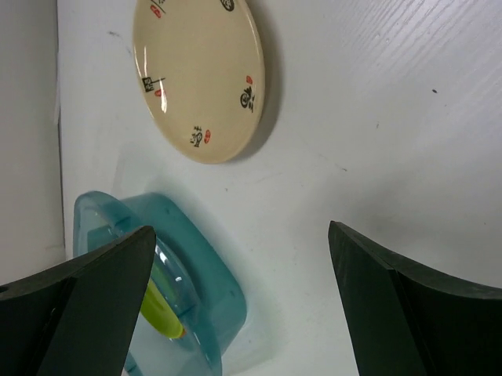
What forward advance puts the fingertips level with the cream plate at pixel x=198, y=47?
A. 0.161 meters
B. 0.298 meters
-> A. 0.161 meters
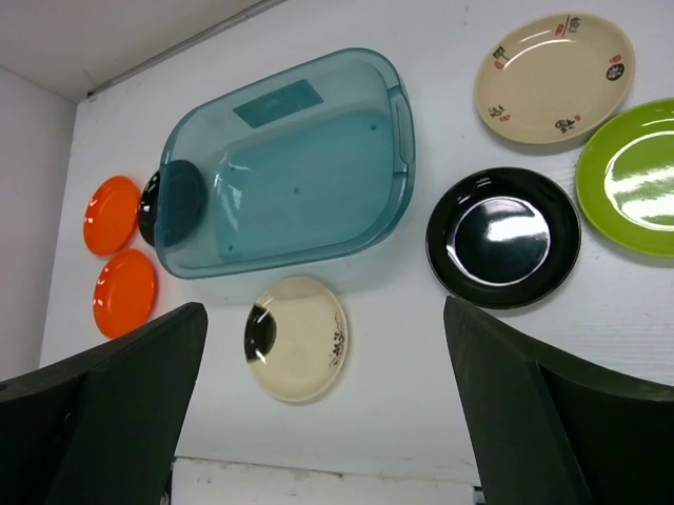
What forward advance puts the fingertips level with the black plate at pixel x=503, y=230?
A. 0.216 meters
B. 0.112 meters
-> A. 0.216 meters
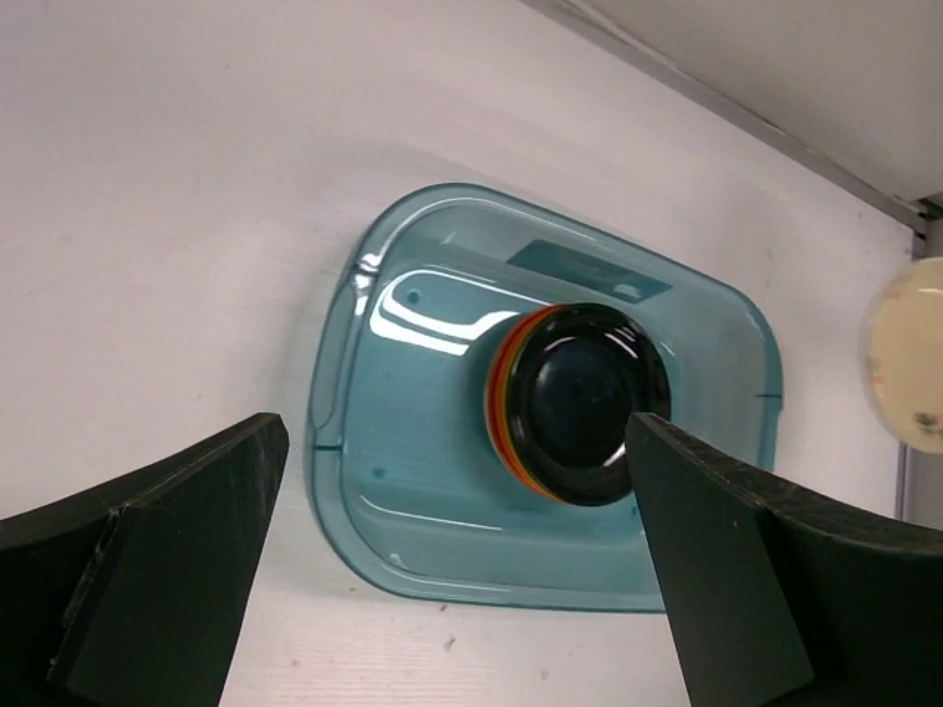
What forward advance puts the fingertips level with the black plate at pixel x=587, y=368?
A. 0.185 meters
B. 0.280 meters
-> A. 0.185 meters
